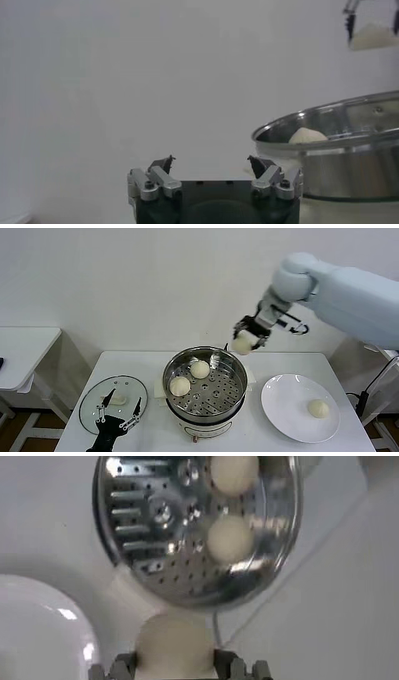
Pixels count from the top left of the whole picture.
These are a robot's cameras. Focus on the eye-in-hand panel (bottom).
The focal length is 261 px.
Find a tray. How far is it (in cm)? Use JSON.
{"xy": [152, 528], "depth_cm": 38.0}
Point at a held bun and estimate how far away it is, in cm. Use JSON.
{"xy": [176, 643], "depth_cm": 22.9}
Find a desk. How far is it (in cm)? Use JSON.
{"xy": [11, 524], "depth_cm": 44.9}
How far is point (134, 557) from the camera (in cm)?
37.8
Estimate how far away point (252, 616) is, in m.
0.629
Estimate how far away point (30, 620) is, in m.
0.473
